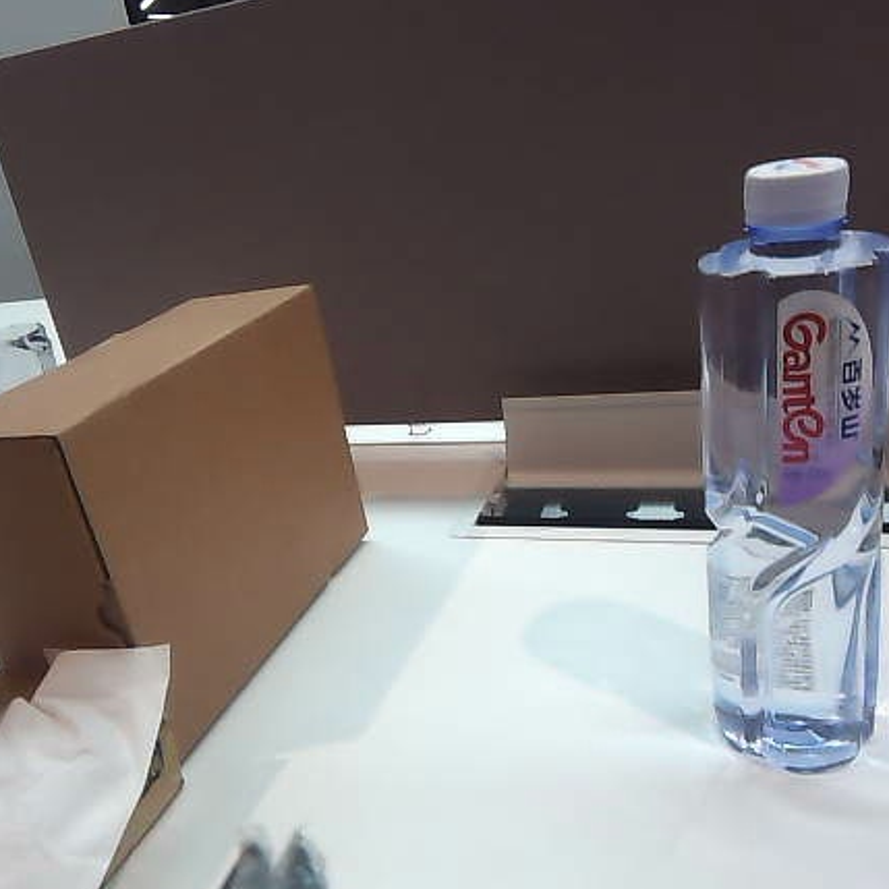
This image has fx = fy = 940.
1. Distance between the bottle at [794, 471] and the brown box at [154, 471] please
[A] 0.265m
[B] 0.524m
[C] 0.134m
A
2. Before I go further, how long is the bottle?
[A] 1.044m
[B] 0.386m
[C] 0.235m
[D] 0.635m
C
